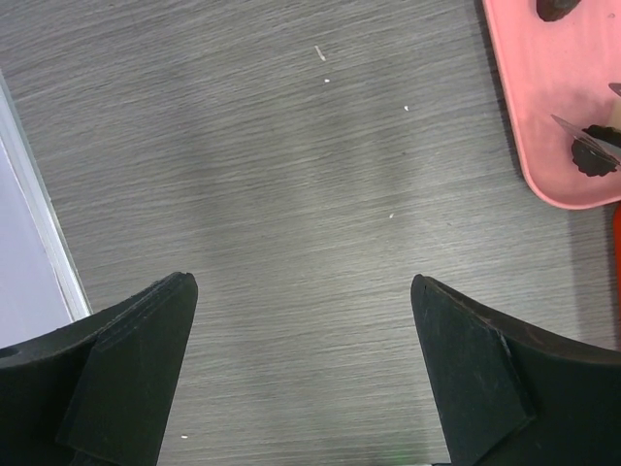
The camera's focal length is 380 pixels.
<question>How far left or right should I steer the arm to line up with the pink tray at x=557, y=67?
(A) right 0.152 metres
(B) left 0.152 metres</question>
<answer>A</answer>
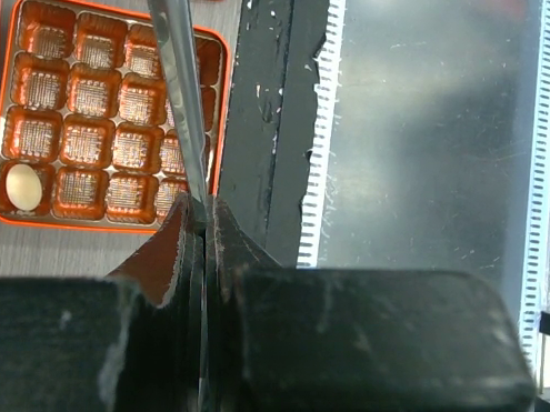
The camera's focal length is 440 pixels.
<question>How far left or right should I steer the arm to line up with the orange gridded box at x=85, y=116?
(A) right 0.109 metres
(B) left 0.109 metres</question>
<answer>B</answer>
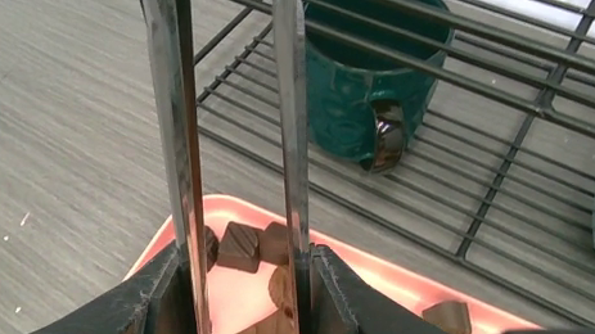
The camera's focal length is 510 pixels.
<question>How far left or right should I steer the arm to line up with the chocolate at x=239, y=243?</question>
<answer>left 0.010 metres</answer>
